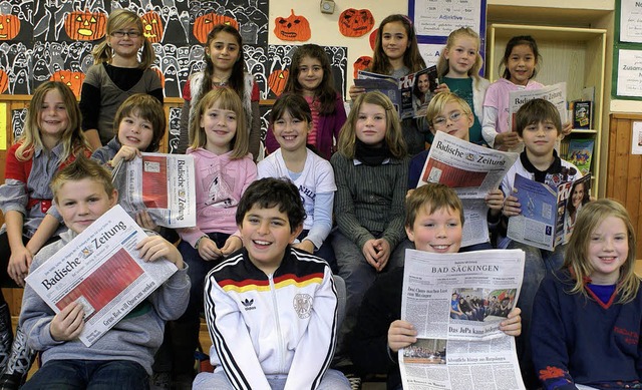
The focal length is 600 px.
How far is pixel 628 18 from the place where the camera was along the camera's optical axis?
4.87 meters

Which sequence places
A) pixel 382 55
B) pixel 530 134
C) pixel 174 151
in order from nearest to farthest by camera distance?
1. pixel 530 134
2. pixel 382 55
3. pixel 174 151

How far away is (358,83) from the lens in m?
2.93

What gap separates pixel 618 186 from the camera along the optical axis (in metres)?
4.82

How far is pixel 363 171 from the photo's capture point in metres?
2.64

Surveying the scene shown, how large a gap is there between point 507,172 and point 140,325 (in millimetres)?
1527

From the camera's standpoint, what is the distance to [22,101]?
4.14m

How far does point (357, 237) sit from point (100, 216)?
1016 millimetres

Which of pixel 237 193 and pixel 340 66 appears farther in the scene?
pixel 340 66

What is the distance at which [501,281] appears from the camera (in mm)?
1727

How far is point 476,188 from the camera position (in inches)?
94.7

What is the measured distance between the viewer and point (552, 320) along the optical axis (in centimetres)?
187

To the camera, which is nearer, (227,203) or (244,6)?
(227,203)

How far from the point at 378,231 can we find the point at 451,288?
848mm

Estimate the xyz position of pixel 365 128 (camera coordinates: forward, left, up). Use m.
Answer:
(2.62, -0.19, 0.29)

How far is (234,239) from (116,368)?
0.70 meters

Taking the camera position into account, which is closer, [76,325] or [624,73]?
[76,325]

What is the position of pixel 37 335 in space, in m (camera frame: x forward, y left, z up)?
(1.79, 0.84, -0.42)

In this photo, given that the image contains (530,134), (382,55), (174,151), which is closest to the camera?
(530,134)

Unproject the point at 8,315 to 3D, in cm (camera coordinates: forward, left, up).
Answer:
(231, 120, -46)

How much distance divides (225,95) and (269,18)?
2.05 metres

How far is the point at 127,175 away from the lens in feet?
7.70

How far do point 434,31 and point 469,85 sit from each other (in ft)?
5.45
